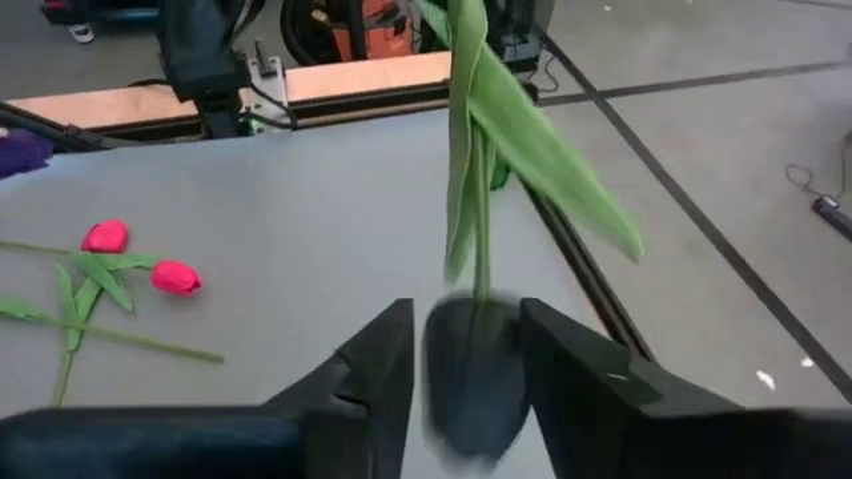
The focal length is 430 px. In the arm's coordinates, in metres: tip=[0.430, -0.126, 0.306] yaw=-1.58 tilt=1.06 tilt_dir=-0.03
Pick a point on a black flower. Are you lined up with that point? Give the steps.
Black flower: at (469, 373)
Going straight down, the gripper lands at: (460, 362)
Error right in the picture ≈ 0.002 m
Error up in the picture ≈ -0.004 m
Picture right, in the arm's axes = (cos(yaw), sin(yaw)) = (cos(-1.58), sin(-1.58)) = (-0.009, -1.000)
Picture up, in the arm's axes = (-sin(yaw), cos(yaw)) = (1.000, -0.009)
Move = error right × picture right + error up × picture up = 0.002 × (-0.009, -1.000) + (-0.004) × (1.000, -0.009) = (-0.004, -0.002) m
Target = tip + move = (0.430, -0.126) + (-0.004, -0.002) = (0.426, -0.128) m
Length of the move = √((-0.004)² + (-0.002)²) = 0.004 m
Lined up (within 0.02 m)? 0.004 < 0.02, so yes
